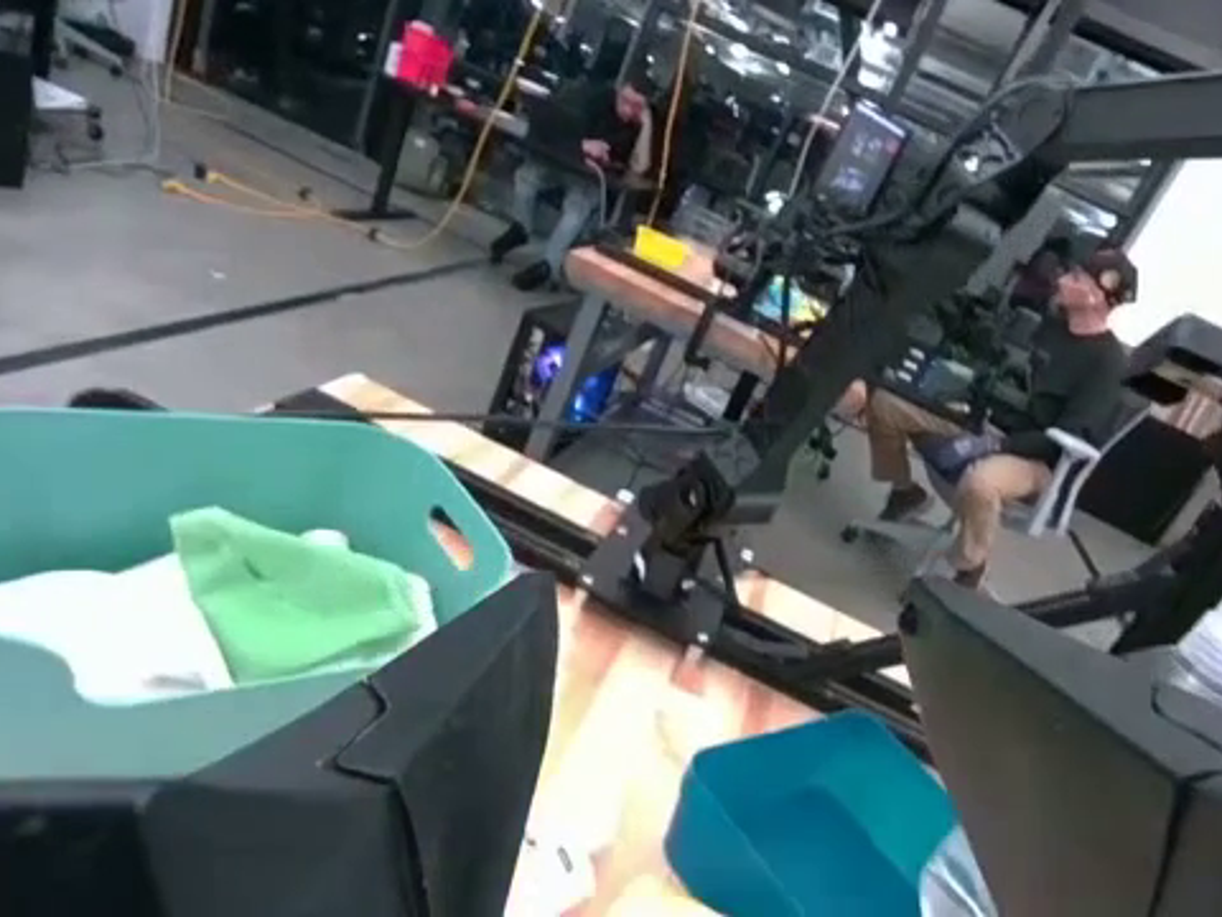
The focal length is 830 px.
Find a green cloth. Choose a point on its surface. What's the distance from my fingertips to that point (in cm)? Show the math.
Where the fingertips would meet: at (743, 610), depth: about 11.0 cm
Green cloth: at (309, 602), depth: about 46.2 cm
Ahead = object depth - fingertip depth = 46.2 - 11.0 = 35.2 cm
Right of the fingertips: about -21.1 cm
Down from the fingertips: about 5.8 cm
Straight-line distance = sqrt(ahead^2 + right^2 + down^2) = sqrt(35.2^2 + (-21.1)^2 + 5.8^2) = 41.4 cm
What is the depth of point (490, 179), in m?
4.704
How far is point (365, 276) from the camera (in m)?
3.692
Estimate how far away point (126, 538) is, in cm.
49.5
